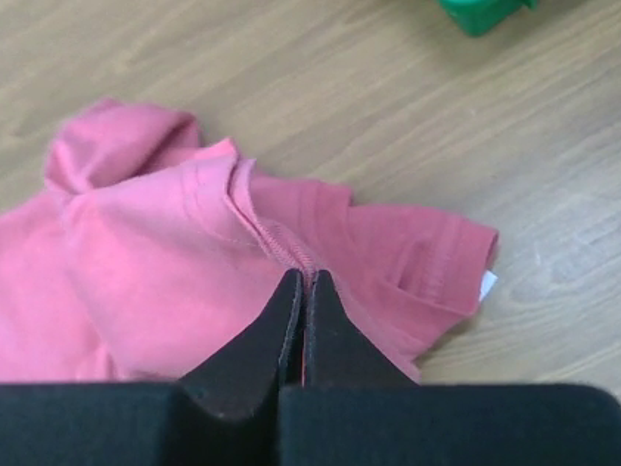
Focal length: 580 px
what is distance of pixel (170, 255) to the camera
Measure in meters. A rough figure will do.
0.27 m
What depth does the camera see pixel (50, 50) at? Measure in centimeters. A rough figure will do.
47 cm
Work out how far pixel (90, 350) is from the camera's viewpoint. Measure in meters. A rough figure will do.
0.34 m
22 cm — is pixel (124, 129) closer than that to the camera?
no
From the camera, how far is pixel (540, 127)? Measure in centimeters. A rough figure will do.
33 cm
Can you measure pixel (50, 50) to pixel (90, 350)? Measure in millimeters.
267 mm
